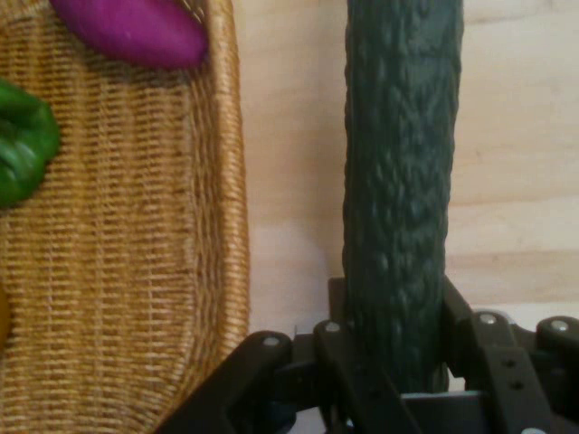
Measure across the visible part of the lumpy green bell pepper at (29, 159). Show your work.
Real size ≈ 5.5 cm
Opposite edges: (29, 94), (29, 196)
Size in the image = 196 - 94 = 102 px
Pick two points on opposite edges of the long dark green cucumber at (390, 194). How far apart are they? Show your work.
Real size ≈ 2.8 cm
Opposite edges: (345, 194), (449, 196)
Size in the image = √((449 - 345)² + (196 - 194)²) = 104 px
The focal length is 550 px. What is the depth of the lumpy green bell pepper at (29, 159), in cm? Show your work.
Distance from the camera = focal length · real size / size in the image = 550 · 5.5 / 102 = 29.7 cm
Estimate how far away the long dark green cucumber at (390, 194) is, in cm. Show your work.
Distance from the camera = focal length · real size / size in the image = 550 · 2.8 / 104 = 14.8 cm
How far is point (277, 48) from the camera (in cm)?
29.9
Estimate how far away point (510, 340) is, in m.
0.127
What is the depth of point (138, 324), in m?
0.281
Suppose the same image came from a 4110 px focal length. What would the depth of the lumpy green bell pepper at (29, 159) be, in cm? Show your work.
Distance from the camera = focal length · real size / size in the image = 4110 · 5.5 / 102 = 221.6 cm
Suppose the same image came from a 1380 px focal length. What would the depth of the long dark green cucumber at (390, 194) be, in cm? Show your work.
Distance from the camera = focal length · real size / size in the image = 1380 · 2.8 / 104 = 37.2 cm
